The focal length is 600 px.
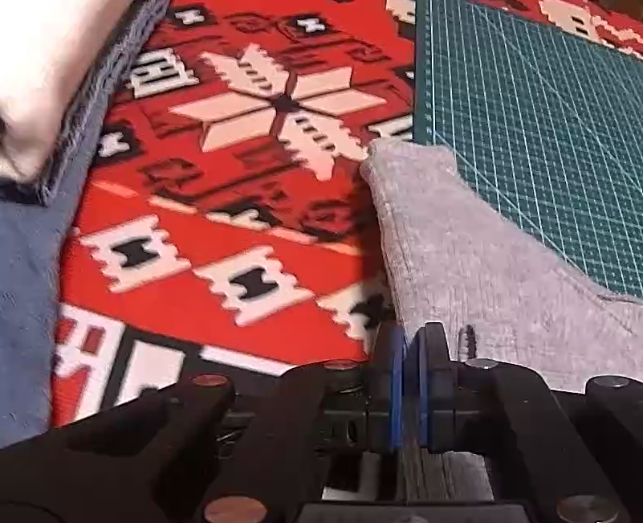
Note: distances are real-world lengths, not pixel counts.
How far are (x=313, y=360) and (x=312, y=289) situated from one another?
0.029 meters

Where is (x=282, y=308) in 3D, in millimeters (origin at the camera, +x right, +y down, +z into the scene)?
(-14, 17, 211)

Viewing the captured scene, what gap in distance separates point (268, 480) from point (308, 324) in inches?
5.49

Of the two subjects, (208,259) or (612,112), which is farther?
(612,112)

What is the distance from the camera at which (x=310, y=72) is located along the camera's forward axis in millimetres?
296

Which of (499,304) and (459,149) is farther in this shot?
(459,149)

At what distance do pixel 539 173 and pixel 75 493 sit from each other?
0.884 feet

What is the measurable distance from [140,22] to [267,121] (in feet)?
0.265

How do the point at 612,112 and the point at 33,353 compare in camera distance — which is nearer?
the point at 33,353

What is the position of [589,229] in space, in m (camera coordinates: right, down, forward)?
(0.127, -0.014, 0.265)

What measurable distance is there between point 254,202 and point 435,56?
0.158 meters

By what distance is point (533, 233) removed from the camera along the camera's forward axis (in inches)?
10.07

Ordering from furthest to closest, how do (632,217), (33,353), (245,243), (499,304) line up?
(632,217) → (245,243) → (499,304) → (33,353)

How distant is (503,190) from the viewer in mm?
269

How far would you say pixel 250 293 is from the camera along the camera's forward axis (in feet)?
0.696

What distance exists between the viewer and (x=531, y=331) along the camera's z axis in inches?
7.93

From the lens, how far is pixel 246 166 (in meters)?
0.248

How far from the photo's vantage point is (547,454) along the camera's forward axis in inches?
2.87

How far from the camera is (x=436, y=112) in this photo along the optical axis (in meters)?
0.294

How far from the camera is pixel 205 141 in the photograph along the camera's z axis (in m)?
0.252

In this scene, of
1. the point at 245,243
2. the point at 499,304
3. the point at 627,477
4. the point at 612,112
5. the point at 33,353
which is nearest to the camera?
the point at 627,477

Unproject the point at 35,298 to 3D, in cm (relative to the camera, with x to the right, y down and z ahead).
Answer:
(-9.0, 1.3, 17.2)
